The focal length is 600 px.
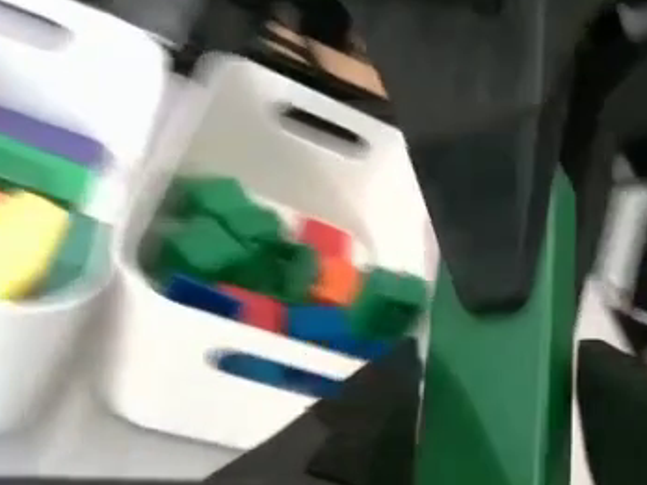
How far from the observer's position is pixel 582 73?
138 millimetres

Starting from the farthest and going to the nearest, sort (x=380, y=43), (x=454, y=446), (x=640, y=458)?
(x=380, y=43) > (x=454, y=446) > (x=640, y=458)

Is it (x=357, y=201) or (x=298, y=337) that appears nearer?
(x=298, y=337)

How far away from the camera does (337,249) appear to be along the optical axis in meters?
0.337

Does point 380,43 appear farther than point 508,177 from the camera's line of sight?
Yes

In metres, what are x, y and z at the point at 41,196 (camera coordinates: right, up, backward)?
(-0.125, 0.021, -0.298)

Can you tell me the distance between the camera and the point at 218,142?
0.376 metres

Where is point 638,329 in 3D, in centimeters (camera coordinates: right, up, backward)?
(37.5, -10.4, -66.3)

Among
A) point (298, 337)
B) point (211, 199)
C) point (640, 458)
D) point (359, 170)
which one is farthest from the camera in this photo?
point (359, 170)

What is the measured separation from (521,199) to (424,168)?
21mm

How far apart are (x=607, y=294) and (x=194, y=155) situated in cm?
36.2

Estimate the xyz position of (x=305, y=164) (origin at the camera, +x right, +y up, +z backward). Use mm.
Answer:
(-9, 49, -387)

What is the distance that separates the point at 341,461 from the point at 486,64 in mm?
80

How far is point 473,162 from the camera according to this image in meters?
0.109

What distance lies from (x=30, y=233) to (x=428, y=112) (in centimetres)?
18.0

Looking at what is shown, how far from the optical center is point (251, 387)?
0.231m

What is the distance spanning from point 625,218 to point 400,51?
466 millimetres

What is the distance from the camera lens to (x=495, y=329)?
102 mm

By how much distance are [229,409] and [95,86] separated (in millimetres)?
194

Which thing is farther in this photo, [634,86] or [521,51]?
[634,86]

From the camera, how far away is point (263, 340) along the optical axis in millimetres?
213

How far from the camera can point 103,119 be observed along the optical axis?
34.7cm

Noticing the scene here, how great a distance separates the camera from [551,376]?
0.095m
